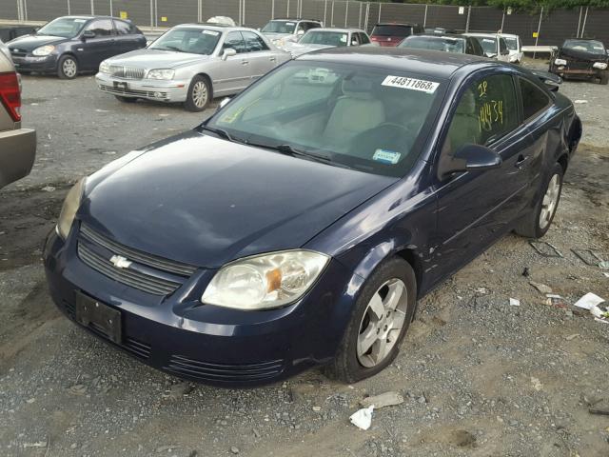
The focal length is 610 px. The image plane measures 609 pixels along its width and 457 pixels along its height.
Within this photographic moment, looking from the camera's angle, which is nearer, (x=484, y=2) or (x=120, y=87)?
(x=120, y=87)

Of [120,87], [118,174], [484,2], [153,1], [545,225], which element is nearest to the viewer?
[118,174]

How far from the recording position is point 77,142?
8.21 m

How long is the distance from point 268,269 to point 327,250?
0.29m

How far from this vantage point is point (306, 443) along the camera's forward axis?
2762 millimetres

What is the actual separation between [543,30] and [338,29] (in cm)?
2370

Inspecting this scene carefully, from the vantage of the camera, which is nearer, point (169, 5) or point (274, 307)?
point (274, 307)

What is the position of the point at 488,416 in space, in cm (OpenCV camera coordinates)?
(92, 94, 301)

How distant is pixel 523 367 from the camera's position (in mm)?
3453

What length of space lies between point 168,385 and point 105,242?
0.80 meters

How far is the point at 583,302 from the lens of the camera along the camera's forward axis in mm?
4297

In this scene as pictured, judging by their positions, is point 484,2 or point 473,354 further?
point 484,2

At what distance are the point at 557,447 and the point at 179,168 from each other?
2363 mm

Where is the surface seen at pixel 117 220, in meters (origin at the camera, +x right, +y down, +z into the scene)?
(-0.90, -0.04, 2.91)

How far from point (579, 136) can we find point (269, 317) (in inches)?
182

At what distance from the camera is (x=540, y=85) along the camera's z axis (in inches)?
202

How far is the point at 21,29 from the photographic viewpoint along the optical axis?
16.3 metres

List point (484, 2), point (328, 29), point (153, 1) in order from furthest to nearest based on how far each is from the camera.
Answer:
1. point (484, 2)
2. point (153, 1)
3. point (328, 29)

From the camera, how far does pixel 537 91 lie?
195 inches

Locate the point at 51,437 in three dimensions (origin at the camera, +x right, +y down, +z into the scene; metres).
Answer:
(-1.12, 0.93, 2.69)

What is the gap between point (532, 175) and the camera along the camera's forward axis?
4.66 meters

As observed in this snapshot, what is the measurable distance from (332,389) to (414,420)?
0.44 meters

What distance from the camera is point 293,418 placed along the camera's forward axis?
2916 millimetres
